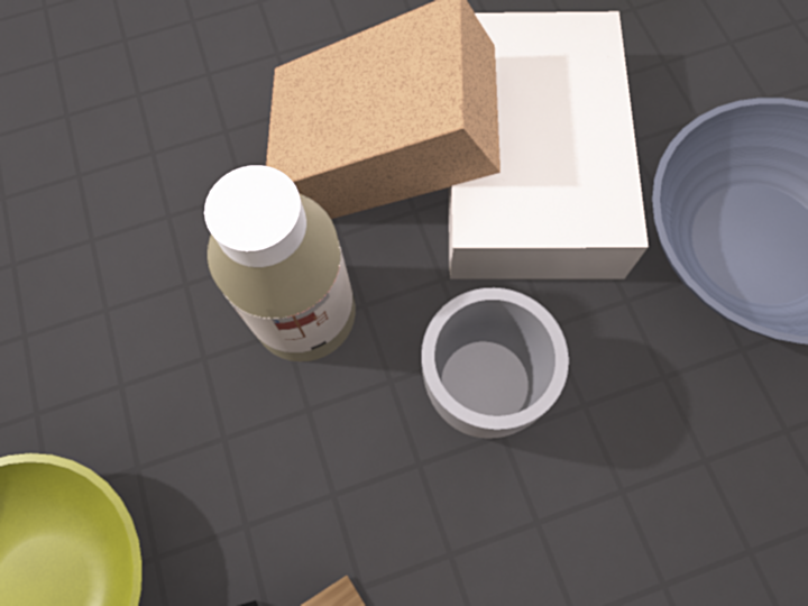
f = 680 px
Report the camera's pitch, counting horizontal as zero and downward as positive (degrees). About 70°
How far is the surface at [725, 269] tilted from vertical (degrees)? About 90°
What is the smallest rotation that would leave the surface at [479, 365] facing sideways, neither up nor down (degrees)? About 90°
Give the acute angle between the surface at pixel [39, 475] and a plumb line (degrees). About 33°
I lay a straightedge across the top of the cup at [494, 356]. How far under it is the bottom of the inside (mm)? About 42 mm
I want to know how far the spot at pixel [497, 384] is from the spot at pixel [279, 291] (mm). About 106 mm
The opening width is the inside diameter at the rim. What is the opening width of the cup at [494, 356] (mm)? About 44 mm
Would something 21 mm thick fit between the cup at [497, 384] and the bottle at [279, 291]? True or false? True
